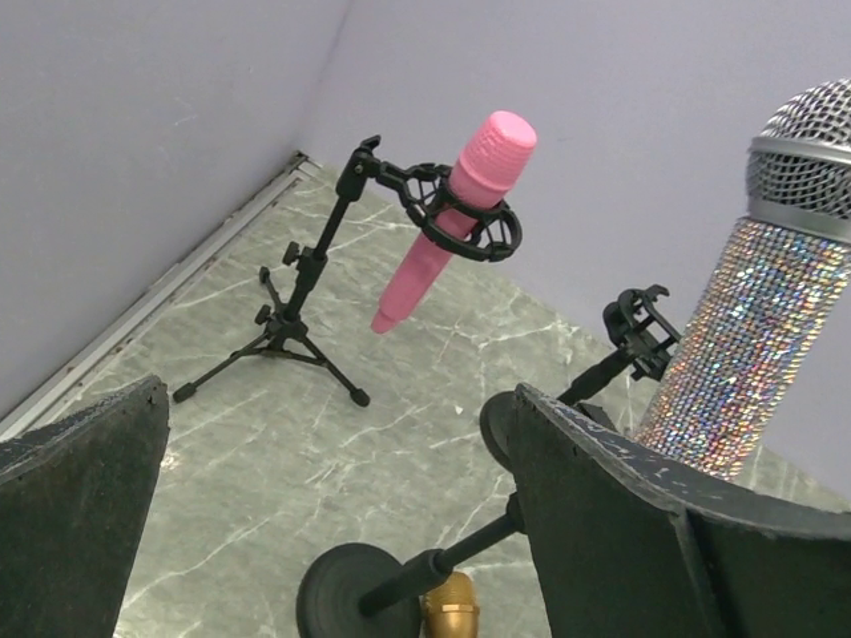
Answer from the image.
Moving straight along its axis, the tool tip reaches the level of the glitter microphone at [838, 149] after 7.1 cm.
The along-axis distance from the fingertips to the gold microphone at [451, 608] works out to 3.6 cm.
Seen from the wrist camera, the gold microphone at [451, 608] is offset from the fingertips by 8.0 cm right.
The along-axis distance from the fingertips to the pink microphone at [493, 158] works out to 24.9 cm.
The side of the gripper that the pink microphone at [493, 158] is on is the right.
To line the gripper up with the glitter microphone at [838, 149], it needs to move 15.0 cm right.
